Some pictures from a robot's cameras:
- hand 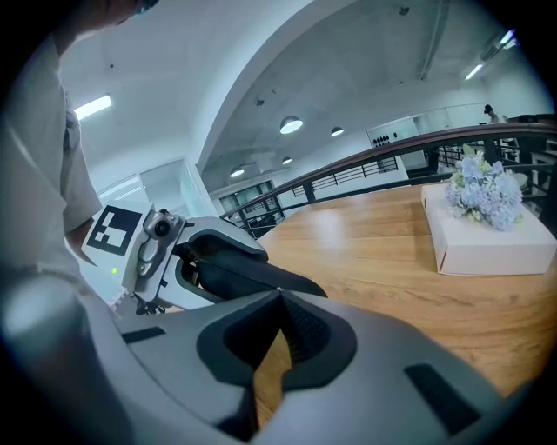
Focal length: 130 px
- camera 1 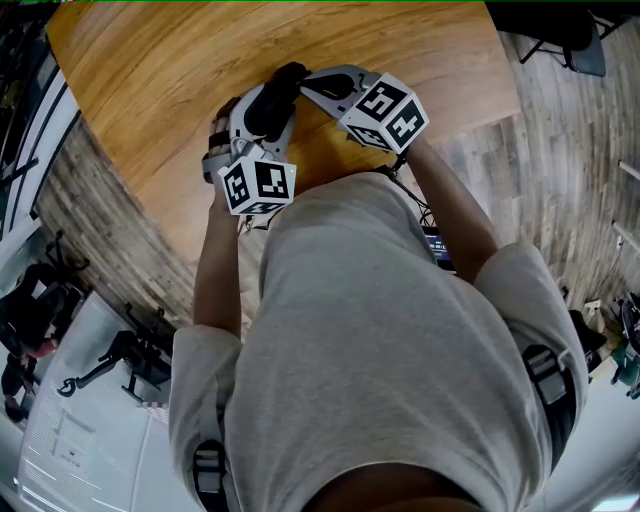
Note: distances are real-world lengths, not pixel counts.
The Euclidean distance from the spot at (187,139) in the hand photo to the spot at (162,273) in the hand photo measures 298.2 centimeters.
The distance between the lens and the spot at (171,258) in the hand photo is 11.7 centimeters.
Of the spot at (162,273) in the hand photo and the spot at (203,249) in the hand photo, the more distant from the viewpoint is the spot at (203,249) in the hand photo.
